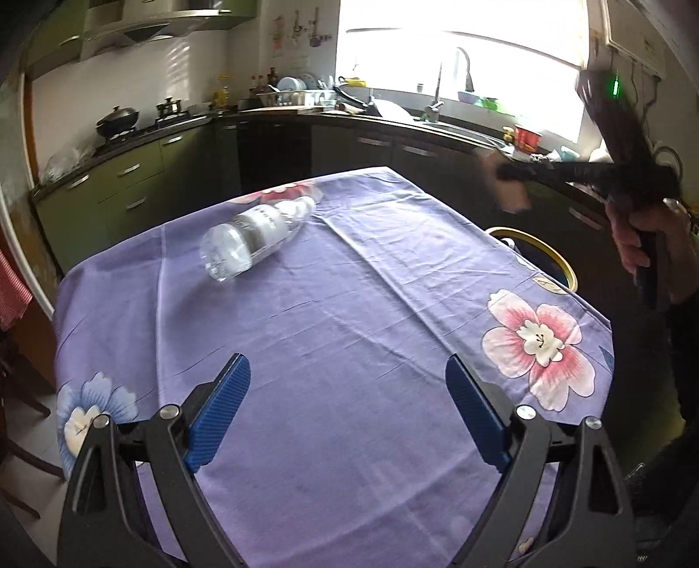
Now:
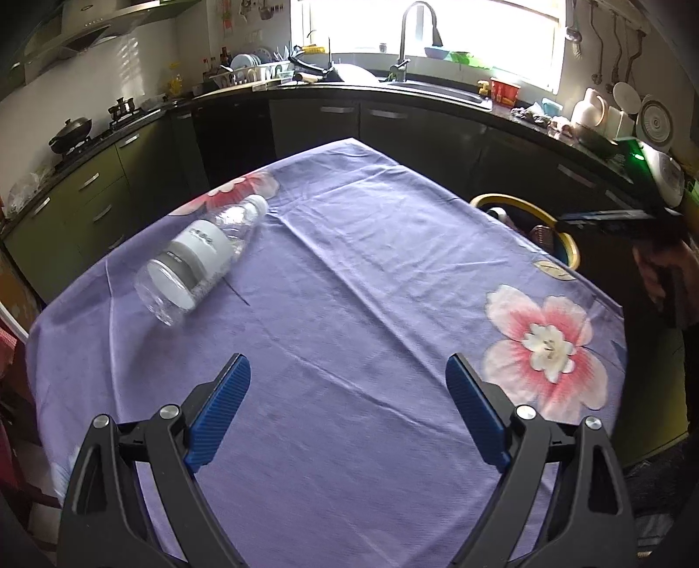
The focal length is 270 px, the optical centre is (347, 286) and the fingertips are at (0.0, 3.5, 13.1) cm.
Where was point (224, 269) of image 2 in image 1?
[278, 246]
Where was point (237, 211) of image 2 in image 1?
[292, 206]
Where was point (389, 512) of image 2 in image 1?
[399, 447]
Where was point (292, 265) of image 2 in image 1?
[333, 253]
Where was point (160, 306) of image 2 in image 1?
[219, 263]
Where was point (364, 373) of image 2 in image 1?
[386, 332]
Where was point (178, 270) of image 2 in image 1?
[245, 235]
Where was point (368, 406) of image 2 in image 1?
[388, 356]
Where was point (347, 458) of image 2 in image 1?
[366, 394]
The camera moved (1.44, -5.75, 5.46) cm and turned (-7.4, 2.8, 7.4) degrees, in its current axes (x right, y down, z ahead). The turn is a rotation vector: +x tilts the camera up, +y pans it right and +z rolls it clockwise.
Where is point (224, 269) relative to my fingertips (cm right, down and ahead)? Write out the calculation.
In image 1: (278, 246)
Lens distortion: small
Without the rotation = (278, 246) rotated by (7.4, -2.8, -7.4) degrees = (255, 219)
Parallax in y = 219 - 269 = -50 px
Pixels from centre = 219 - 286 = -67 px
Depth = (focal length × move down - pixels from centre × move ahead) / parallax = (270 × (-5.75) - (-67) × 5.46) / (-50) = (-1552.5 - (-365.82)) / (-50) = -1186.68 / (-50) = 23.7 cm
Right of the camera ≈ -11.6 cm
Down from the camera ≈ -1.6 cm
Offset = (right, down, depth) - fingertips = (-11.6, -1.6, 23.7) - (0.0, 3.5, 13.1) = (-11.6, -5.1, 10.6) cm
If I closed now, would that point be between the fingertips? no
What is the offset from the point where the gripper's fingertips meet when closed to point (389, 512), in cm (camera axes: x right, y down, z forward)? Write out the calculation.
In image 1: (399, 447)
Lens distortion: too large to triangulate
Estimated depth ≈ 12.4 cm
Right of the camera ≈ 2.7 cm
Down from the camera ≈ 14.3 cm
Offset = (right, down, depth) - fingertips = (2.7, 14.3, 12.4) - (0.0, 3.5, 13.1) = (2.7, 10.8, -0.7) cm
If I closed now, would that point be between the fingertips? no
